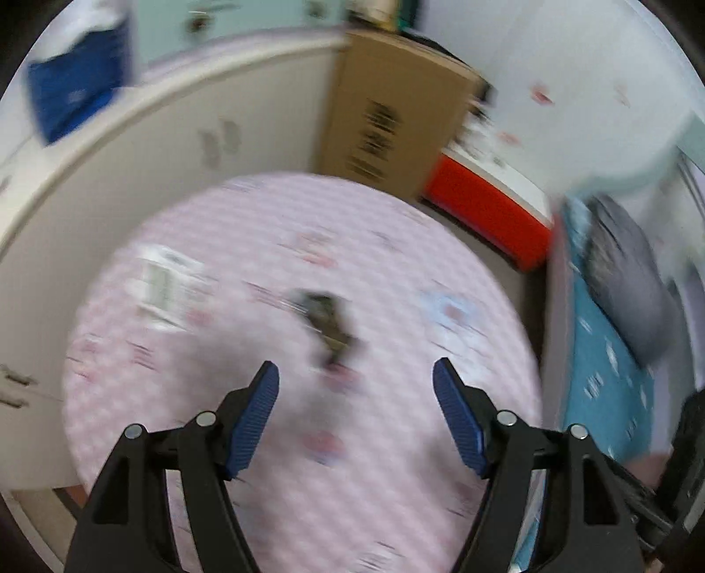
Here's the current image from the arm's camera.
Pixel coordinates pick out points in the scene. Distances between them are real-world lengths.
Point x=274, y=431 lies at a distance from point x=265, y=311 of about 11.3 cm.
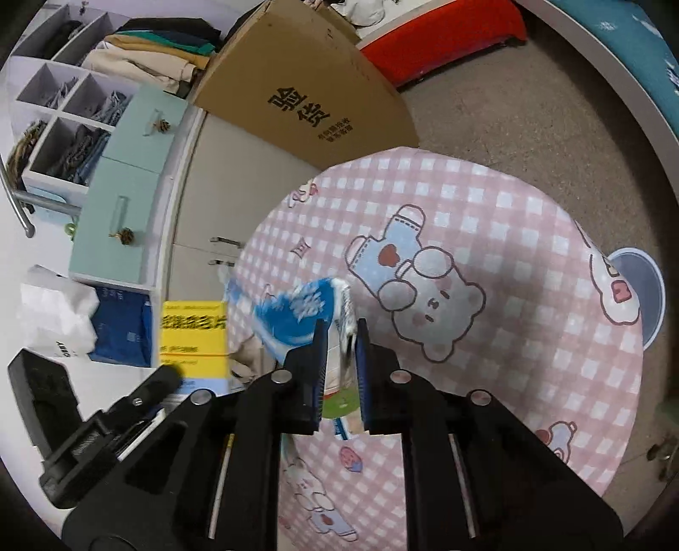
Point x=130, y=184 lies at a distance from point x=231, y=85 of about 44.3 cm.
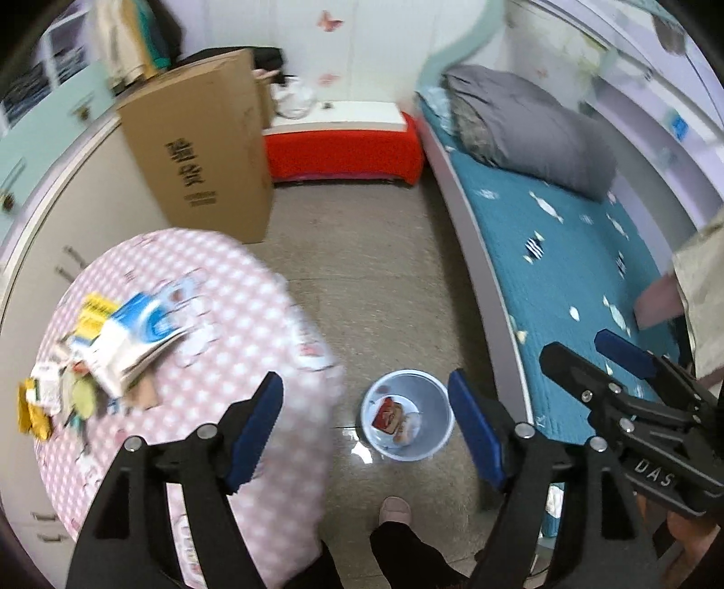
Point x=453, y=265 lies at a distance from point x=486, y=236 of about 45.4 cm.
